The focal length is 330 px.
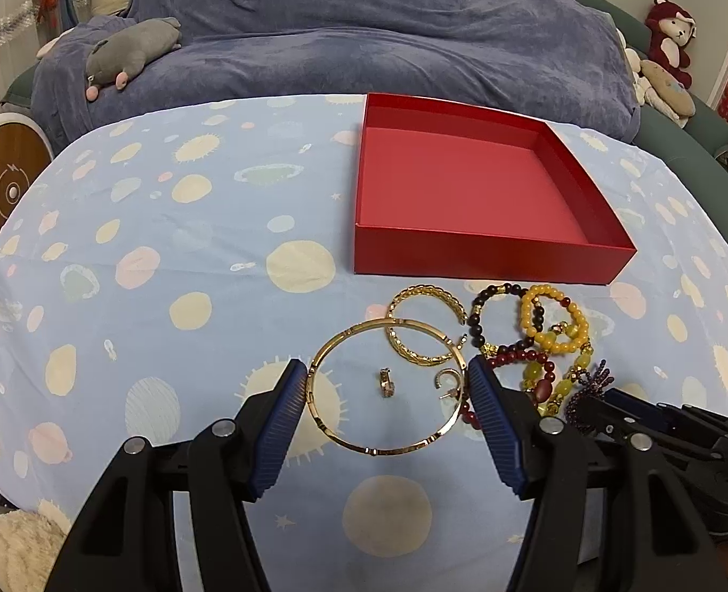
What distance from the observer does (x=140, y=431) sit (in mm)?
165

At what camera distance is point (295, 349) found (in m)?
0.21

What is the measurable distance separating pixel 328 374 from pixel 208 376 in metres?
0.08

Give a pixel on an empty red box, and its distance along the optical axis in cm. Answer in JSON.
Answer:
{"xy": [470, 197], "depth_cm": 30.7}

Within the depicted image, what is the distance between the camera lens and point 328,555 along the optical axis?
137 mm

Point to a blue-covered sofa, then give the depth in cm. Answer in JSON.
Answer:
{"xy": [358, 26], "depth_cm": 89.7}

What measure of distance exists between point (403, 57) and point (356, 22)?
1.249 feet

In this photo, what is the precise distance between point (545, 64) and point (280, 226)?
1231mm

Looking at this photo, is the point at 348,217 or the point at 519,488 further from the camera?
the point at 348,217

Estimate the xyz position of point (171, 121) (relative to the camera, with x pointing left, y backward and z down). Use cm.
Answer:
(30.9, -39.8, -26.6)

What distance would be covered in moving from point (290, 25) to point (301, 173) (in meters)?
1.08

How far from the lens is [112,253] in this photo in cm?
24.5

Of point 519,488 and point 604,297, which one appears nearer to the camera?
point 519,488

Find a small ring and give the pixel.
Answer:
(386, 382)

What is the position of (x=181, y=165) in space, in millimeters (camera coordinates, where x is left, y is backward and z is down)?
(220, -324, -150)

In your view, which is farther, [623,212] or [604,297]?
[623,212]

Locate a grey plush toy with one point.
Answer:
[129, 50]

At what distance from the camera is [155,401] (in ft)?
0.58

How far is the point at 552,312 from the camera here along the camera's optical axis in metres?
0.23

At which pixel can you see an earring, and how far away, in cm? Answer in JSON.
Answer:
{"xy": [446, 381], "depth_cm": 20.1}

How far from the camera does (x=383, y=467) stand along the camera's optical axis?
16.9 cm

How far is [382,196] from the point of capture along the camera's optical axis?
0.978 feet

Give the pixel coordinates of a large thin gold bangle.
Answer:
(342, 437)
